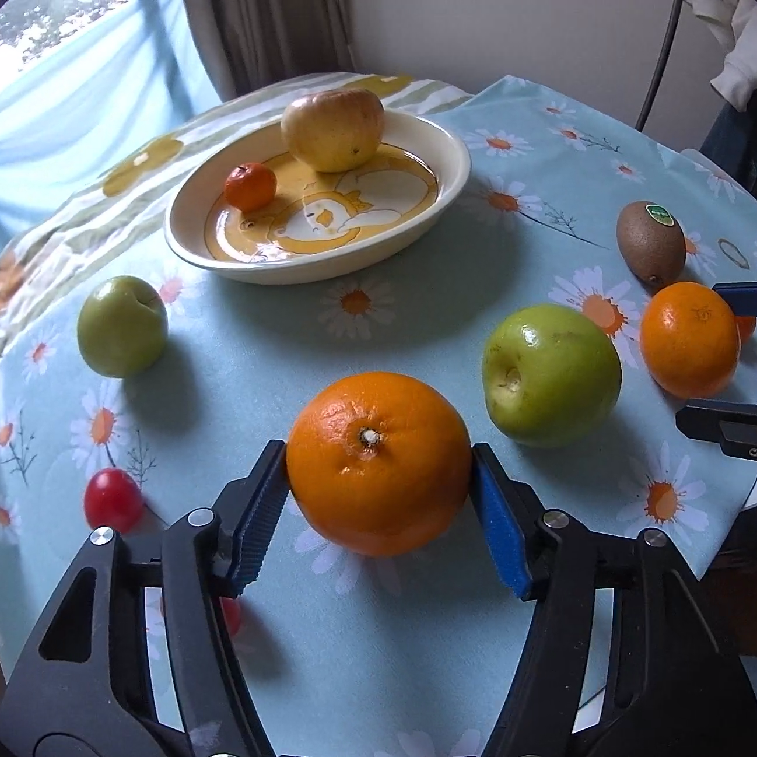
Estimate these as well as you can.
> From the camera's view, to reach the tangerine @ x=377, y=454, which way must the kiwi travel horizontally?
left
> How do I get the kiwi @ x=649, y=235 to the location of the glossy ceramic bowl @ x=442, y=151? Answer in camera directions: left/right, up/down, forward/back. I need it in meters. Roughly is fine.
0.11 metres to the left / 0.07 metres up / 0.06 metres forward
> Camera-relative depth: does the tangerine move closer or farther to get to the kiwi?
farther
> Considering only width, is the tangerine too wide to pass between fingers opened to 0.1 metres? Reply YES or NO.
NO
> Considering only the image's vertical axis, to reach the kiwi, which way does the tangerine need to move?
up
